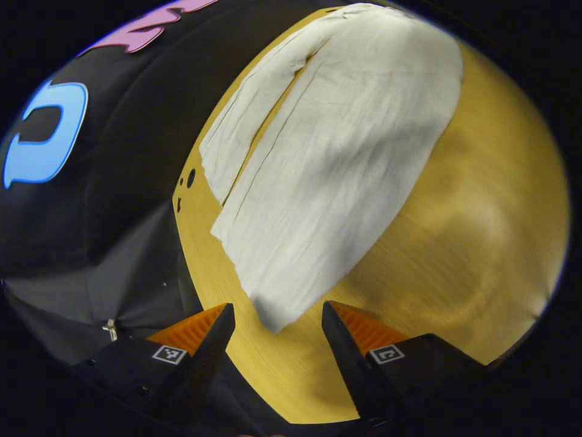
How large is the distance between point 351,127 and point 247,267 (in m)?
0.191

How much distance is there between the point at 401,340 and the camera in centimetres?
7.2

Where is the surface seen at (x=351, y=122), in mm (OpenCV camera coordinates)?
(55, -96, 147)

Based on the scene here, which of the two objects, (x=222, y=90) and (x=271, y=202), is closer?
(x=271, y=202)

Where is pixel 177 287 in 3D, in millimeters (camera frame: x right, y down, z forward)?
(-385, 271, 545)

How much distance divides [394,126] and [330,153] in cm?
6.3

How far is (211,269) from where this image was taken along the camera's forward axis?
0.871 feet

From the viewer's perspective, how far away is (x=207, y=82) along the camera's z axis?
357mm

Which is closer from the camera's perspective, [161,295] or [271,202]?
[271,202]

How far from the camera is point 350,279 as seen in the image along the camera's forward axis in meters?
0.129

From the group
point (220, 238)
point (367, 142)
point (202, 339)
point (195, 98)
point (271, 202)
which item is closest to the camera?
point (202, 339)

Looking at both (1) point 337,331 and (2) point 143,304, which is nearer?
(1) point 337,331

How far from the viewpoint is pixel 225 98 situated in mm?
404

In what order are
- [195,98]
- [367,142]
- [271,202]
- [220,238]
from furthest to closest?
[195,98], [220,238], [271,202], [367,142]

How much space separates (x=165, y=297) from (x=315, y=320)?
0.606 m

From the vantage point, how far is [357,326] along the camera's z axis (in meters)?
0.096

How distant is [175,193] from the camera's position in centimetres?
52.1

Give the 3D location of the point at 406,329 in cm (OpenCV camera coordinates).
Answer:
(7.8, 8.1, 9.0)

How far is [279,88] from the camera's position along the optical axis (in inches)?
9.47

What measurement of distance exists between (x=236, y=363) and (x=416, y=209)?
0.290 metres

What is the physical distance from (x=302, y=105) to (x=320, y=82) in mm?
46

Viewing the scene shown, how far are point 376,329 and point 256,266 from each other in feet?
0.454

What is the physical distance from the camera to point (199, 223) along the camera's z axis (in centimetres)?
33.0
